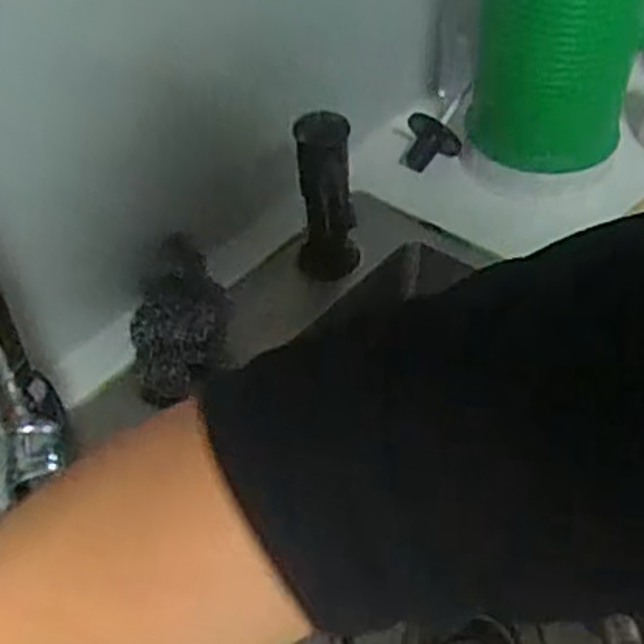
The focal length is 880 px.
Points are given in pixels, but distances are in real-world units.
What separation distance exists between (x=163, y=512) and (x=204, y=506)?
0.014m

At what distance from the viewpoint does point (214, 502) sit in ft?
0.869

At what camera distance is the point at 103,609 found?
286 mm

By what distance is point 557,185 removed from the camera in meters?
0.677

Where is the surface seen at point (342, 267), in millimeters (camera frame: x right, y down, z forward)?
(15, -40, 644)

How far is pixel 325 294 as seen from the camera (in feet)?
2.197

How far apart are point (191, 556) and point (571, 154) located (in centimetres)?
82.4

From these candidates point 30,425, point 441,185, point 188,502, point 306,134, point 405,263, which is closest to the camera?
point 188,502

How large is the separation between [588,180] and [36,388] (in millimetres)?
447

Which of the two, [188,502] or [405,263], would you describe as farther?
[405,263]

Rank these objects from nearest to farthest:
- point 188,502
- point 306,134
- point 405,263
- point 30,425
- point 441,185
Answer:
point 188,502, point 30,425, point 306,134, point 405,263, point 441,185

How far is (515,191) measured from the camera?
685mm

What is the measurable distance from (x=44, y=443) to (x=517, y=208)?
409mm

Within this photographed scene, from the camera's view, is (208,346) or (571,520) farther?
(208,346)

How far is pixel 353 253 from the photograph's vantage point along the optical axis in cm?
63.0

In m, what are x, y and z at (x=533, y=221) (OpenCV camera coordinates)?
(0.169, -0.081, 0.698)

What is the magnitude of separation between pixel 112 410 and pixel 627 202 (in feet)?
1.434

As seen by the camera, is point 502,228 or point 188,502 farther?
point 502,228

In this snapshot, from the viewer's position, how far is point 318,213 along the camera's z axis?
601 millimetres

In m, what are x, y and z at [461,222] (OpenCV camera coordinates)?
(0.115, -0.082, 0.719)

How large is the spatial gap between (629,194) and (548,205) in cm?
7.2

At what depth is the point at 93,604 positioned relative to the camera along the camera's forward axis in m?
0.286

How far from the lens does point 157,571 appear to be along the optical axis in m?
0.274
